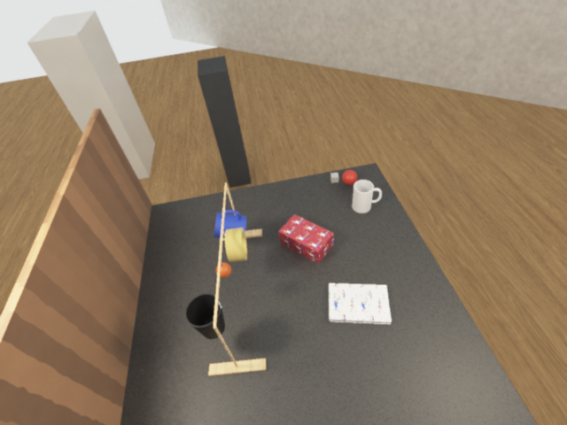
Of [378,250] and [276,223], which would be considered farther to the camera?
[276,223]

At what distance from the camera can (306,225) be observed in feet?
3.86

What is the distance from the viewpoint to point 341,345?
0.94 metres

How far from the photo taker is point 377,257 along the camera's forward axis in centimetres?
113.6

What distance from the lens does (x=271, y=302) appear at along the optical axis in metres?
1.05

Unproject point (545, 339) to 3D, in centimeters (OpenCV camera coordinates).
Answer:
(133.4, 64.8, 167.1)

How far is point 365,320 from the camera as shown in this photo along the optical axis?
97.0 centimetres

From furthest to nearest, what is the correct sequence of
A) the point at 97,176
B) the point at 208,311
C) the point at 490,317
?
the point at 490,317, the point at 97,176, the point at 208,311

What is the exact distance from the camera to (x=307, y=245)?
1.11 meters

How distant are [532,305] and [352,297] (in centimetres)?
140.8

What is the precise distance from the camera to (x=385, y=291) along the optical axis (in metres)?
1.03

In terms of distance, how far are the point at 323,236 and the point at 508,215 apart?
178.2cm

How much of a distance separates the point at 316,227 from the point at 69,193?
748mm

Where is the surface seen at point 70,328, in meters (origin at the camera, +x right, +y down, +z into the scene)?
(-0.476, 0.260, 0.733)

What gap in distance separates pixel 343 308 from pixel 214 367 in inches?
16.12

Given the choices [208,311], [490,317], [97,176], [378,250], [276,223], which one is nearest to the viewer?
[208,311]

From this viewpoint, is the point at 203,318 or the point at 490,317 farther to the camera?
the point at 490,317

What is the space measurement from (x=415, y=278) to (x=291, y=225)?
453mm

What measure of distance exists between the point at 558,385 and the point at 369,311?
1263 mm

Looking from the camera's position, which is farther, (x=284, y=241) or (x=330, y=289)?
(x=284, y=241)

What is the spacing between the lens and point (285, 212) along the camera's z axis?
1.32 m

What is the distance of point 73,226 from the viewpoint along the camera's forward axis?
0.82 m

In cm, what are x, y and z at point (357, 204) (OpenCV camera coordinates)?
(28.4, -3.2, 125.7)
